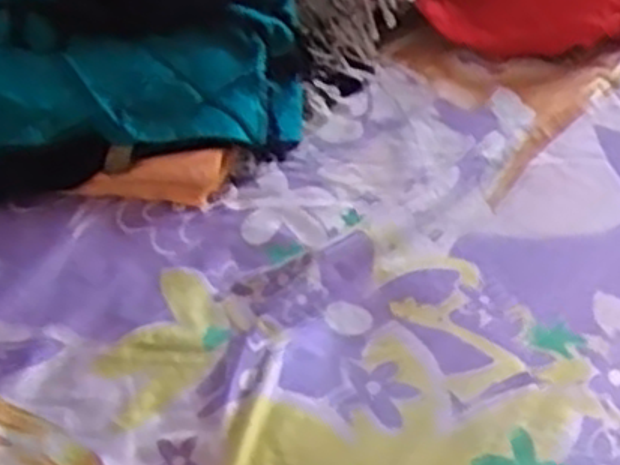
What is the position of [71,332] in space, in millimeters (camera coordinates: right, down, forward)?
(-165, 69, 733)

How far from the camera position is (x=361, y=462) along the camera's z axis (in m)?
0.636

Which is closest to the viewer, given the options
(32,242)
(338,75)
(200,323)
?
(200,323)

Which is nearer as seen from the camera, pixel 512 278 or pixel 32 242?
pixel 512 278

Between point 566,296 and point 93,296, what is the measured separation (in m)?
0.327

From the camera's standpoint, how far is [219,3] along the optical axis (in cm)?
86.3

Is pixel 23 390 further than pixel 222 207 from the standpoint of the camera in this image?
No

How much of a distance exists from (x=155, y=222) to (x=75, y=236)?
0.201ft

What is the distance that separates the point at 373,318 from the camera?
2.398 feet

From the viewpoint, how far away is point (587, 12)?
889 mm

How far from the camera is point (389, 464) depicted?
635mm

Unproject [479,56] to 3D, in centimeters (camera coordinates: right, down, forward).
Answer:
(15.1, -15.6, 93.6)

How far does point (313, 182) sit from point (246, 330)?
16.2cm

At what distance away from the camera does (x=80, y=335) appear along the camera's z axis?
0.734m

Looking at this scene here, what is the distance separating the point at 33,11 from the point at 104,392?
0.361 m

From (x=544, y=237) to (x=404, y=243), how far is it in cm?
10.1

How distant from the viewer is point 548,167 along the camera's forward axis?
81.0 cm

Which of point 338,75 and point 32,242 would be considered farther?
point 338,75

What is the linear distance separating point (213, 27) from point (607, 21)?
327mm

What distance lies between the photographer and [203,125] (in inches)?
33.56

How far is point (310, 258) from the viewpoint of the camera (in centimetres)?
75.5

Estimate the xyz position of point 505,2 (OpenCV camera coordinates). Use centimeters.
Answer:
(17.4, -20.5, 94.1)

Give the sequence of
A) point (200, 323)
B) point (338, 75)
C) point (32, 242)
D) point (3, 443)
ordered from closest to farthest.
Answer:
point (3, 443), point (200, 323), point (32, 242), point (338, 75)
